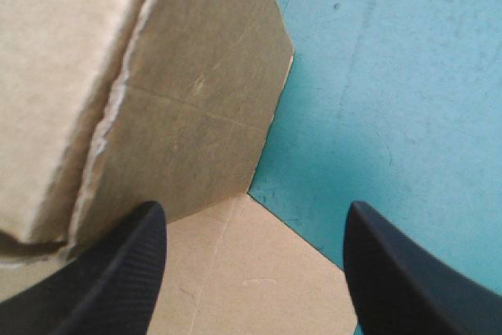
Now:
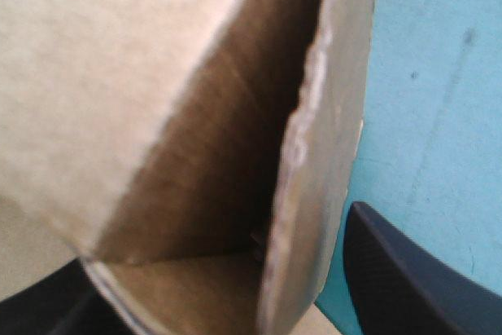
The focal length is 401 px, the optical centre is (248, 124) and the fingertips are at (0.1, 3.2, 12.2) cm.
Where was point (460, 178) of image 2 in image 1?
[378, 92]
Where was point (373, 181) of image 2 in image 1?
[307, 104]
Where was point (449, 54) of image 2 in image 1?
out of view
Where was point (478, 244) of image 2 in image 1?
[394, 142]
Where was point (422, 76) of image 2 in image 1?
[343, 6]
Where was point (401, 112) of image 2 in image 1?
[327, 42]
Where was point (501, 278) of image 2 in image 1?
[413, 167]
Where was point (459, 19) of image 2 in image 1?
out of view
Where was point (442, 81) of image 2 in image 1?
[360, 9]
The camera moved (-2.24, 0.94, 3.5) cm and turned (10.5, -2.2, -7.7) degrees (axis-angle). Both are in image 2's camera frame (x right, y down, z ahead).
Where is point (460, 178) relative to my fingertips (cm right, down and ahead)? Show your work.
In image 1: (378, 92)
Lens distortion: small
With the camera's turn undone = (378, 92) rotated by (-10.5, 2.2, 7.7) degrees = (394, 185)
Disparity in x = 394 - 460 = -66 px
Pixels from centre = 394 - 248 = 146 px
Depth = (focal length * move right - pixels from centre * move ahead) / disparity = (401 * (-2.24) - 146 * 3.5) / (-66) = (-898.24 - 511) / (-66) = -1409.24 / (-66) = 21.4 cm
Right of the camera = (x - centre x) * depth / focal length = (460 - 248) * 21.4 / 401 = 11.3 cm
Down from the camera = (y - centre y) * depth / focal length = (178 - 124) * 21.4 / 401 = 2.9 cm
Offset = (right, down, depth) - fingertips = (11.3, 2.9, 21.4) - (0.1, 3.2, 12.2) = (11.2, -0.3, 9.2) cm
Between the fingers? no
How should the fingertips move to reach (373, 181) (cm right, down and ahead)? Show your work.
In image 1: (307, 104)
Lens distortion: small
With the camera's turn undone = (307, 104) rotated by (-10.5, 2.2, 7.7) degrees = (321, 187)
Disparity in x = 321 - 373 = -52 px
Pixels from centre = 321 - 248 = 73 px
Depth = (focal length * move right - pixels from centre * move ahead) / disparity = (401 * (-2.24) - 73 * 3.5) / (-52) = (-898.24 - 255.5) / (-52) = -1153.74 / (-52) = 22.2 cm
Right of the camera = (x - centre x) * depth / focal length = (373 - 248) * 22.2 / 401 = 6.9 cm
Down from the camera = (y - centre y) * depth / focal length = (181 - 124) * 22.2 / 401 = 3.2 cm
Offset = (right, down, depth) - fingertips = (6.9, 3.2, 22.2) - (0.1, 3.2, 12.2) = (6.8, 0.0, 10.0) cm
Between the fingers? no
